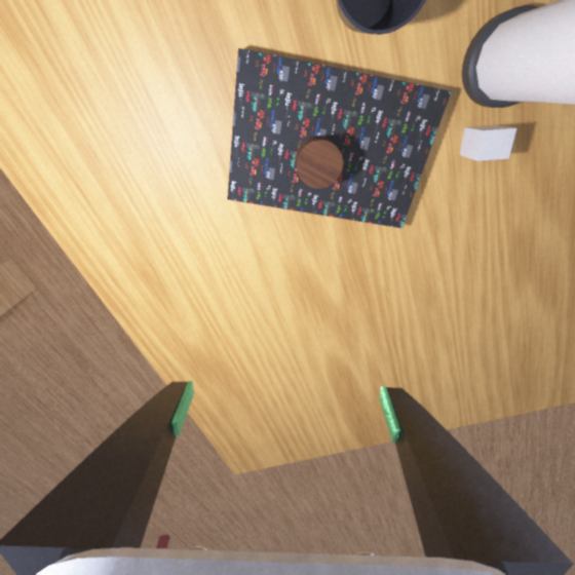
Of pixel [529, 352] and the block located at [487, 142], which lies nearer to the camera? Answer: the block located at [487, 142]
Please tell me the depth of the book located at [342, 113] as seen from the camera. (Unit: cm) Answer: 37.0 cm
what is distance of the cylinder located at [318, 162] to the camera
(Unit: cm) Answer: 35.5 cm
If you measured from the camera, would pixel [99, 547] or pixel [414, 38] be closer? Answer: pixel [99, 547]
